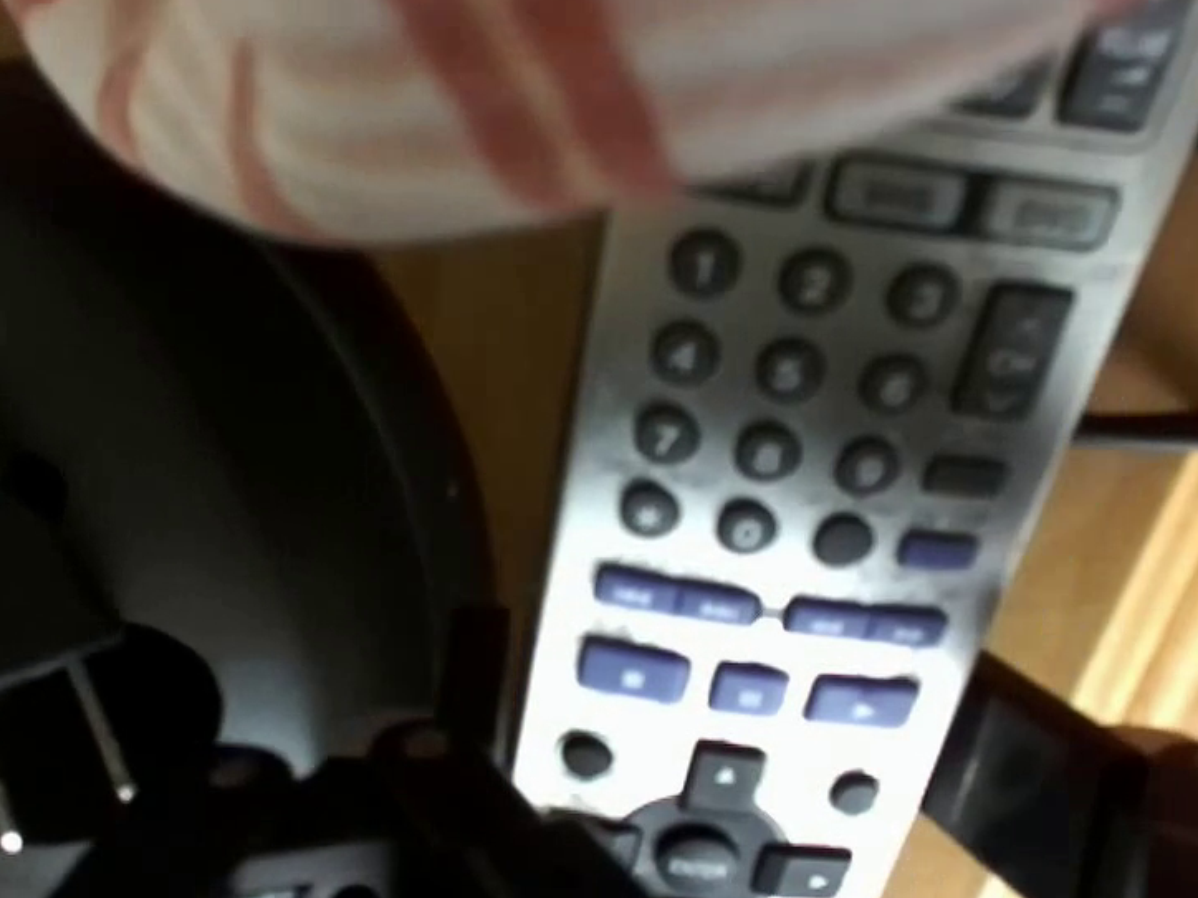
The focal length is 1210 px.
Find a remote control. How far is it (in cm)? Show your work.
Pixel: (861, 308)
Opposite edges: (597, 278), (1053, 468)
Apparent size = √((1053 - 597)² + (468 - 278)²) = 494 px
Real size ≈ 4.9 cm
Depth = focal length × real size / apparent size = 1210 × 4.9 / 494 = 12.0 cm
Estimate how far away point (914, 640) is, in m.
0.13
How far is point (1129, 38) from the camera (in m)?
0.10
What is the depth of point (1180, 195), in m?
0.14
